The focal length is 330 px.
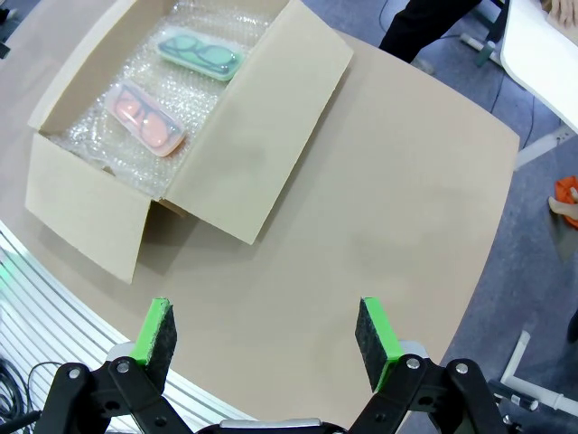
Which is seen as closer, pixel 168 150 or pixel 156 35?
pixel 168 150

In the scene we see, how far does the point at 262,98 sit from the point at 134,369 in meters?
0.37

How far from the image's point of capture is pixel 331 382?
0.41 m

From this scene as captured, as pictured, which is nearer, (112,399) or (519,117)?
(112,399)

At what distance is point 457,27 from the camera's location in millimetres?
1525

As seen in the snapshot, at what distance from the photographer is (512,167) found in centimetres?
45.9

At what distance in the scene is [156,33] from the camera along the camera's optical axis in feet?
1.60

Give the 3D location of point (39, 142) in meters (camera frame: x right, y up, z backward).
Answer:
(-0.355, 0.115, -0.356)

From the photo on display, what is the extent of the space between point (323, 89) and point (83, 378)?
452 millimetres

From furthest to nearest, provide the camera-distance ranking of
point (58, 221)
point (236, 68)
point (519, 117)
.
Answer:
point (519, 117) → point (236, 68) → point (58, 221)

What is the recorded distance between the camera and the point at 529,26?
1.779 ft

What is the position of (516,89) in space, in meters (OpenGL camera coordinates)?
(1.314, 0.781, -1.461)

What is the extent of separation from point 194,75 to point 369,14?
155.9 cm

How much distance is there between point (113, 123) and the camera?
466 millimetres

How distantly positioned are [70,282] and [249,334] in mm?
298

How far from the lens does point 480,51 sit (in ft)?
4.90

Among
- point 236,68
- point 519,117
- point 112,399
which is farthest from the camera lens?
point 519,117

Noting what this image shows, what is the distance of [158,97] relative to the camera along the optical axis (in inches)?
18.56

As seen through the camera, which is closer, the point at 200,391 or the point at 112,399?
the point at 112,399

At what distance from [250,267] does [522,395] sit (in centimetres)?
128.1

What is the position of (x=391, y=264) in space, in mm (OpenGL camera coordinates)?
(140, -56, -434)

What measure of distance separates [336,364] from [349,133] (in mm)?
329

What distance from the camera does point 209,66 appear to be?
1.478 ft
